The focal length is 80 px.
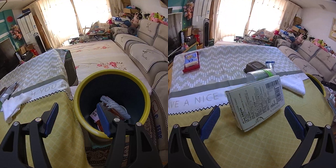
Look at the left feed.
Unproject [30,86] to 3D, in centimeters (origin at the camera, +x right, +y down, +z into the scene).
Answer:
(-18.8, 0.7, 23.6)

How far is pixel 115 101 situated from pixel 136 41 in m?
1.350

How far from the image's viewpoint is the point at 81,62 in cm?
128.7

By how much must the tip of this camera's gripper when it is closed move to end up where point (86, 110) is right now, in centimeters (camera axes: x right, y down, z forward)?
(2.0, 5.9, 15.8)

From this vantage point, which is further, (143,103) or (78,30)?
(78,30)

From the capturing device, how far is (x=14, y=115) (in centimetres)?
15.4

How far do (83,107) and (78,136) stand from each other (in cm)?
12.1

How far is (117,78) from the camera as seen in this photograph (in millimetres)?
280

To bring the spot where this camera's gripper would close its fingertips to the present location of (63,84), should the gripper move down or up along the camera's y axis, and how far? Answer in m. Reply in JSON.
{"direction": "up", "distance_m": 0.035}

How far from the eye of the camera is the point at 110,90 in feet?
1.036

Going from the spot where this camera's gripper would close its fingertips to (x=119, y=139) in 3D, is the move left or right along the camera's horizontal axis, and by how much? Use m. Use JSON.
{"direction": "right", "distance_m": 0.040}

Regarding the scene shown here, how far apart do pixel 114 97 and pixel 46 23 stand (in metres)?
3.075

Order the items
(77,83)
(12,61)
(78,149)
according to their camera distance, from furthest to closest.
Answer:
(12,61) > (77,83) > (78,149)

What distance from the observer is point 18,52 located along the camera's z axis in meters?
1.409

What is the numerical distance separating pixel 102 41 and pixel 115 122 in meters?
2.278

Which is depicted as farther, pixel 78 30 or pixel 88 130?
pixel 78 30

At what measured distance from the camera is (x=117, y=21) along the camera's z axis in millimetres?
1445

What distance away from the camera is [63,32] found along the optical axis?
231.6cm

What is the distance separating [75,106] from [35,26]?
2751 millimetres

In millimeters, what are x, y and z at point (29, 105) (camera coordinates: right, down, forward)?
(-150, 60, 175)

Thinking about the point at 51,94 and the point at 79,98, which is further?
the point at 79,98

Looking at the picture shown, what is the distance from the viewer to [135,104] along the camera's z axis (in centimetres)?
23.3

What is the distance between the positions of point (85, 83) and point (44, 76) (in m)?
0.150

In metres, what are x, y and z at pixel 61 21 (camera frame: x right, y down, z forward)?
(-0.715, -2.112, 1.993)

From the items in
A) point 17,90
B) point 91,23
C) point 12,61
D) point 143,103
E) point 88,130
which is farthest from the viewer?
point 91,23

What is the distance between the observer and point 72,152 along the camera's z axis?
9.6 cm

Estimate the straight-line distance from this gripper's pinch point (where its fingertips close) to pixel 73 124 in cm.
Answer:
6.0
